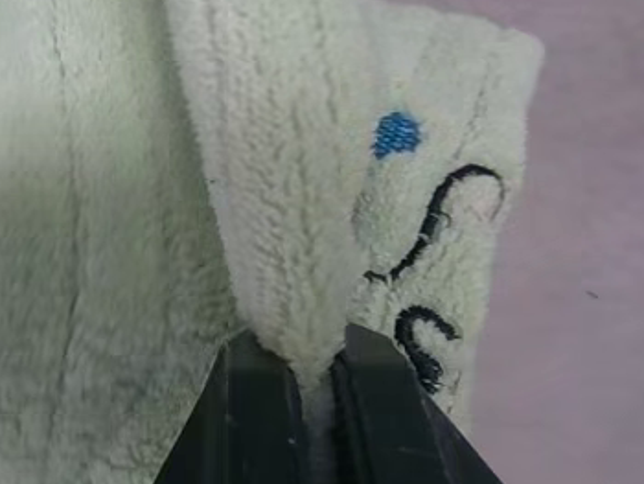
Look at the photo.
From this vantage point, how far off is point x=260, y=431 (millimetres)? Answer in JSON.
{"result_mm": 68}

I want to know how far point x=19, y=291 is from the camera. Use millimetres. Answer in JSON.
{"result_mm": 103}

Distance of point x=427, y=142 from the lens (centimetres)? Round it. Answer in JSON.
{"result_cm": 12}

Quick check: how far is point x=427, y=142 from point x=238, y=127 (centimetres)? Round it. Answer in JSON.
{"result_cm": 5}

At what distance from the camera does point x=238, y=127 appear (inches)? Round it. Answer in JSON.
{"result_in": 3}

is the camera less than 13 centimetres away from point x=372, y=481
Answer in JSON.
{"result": true}

